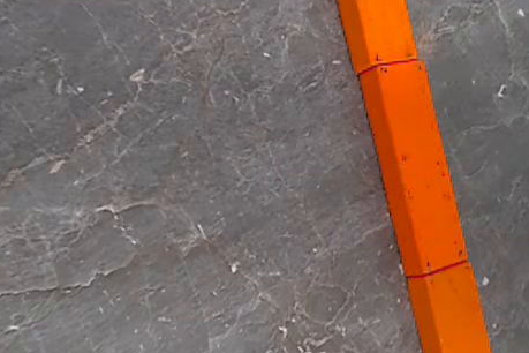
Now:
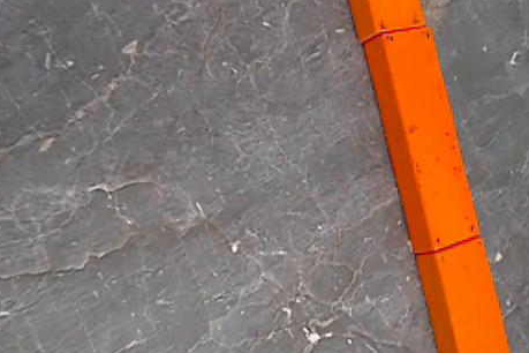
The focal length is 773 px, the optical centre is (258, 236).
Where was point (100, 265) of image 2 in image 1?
[106, 283]
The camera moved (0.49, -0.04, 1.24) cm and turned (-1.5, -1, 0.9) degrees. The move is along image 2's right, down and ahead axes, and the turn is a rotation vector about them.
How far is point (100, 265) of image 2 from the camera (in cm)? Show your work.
Match in image 1: (106, 283)
Lens distortion: small
Without the rotation = (106, 283) rotated by (1.5, 1, -0.9) degrees = (121, 265)
Parallax in x = 121 - 100 = 21 px
Pixels from centre = 121 - 258 = -137 px
Depth = (focal length × move right - pixels from centre × move ahead) / parallax = (773 × 0.49 - (-137) × 1.24) / 21 = (378.77 - (-169.88)) / 21 = 548.65 / 21 = 26.1 cm
